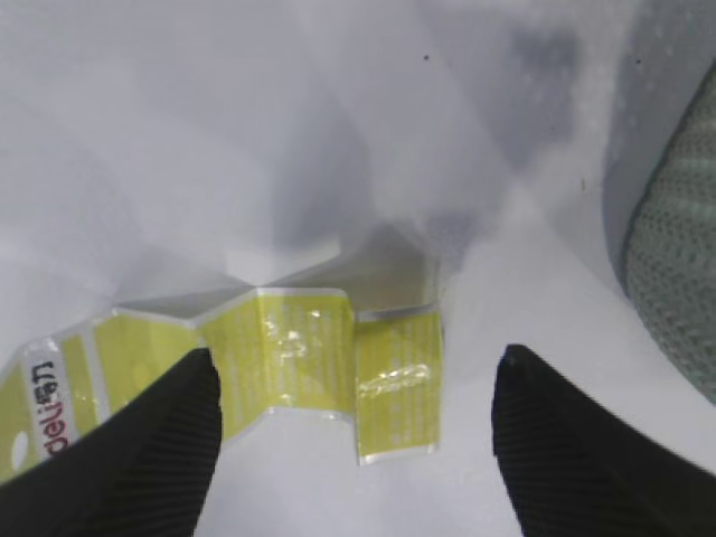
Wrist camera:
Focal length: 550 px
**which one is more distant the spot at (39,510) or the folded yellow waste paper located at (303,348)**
the folded yellow waste paper located at (303,348)

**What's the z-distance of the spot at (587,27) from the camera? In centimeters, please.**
14.9 centimeters

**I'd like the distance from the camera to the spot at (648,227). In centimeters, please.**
15.1 centimeters

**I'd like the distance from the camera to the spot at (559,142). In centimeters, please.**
15.6 centimeters

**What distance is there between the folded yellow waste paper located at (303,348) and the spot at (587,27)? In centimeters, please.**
11.6 centimeters

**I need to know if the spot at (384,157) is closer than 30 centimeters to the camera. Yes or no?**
yes

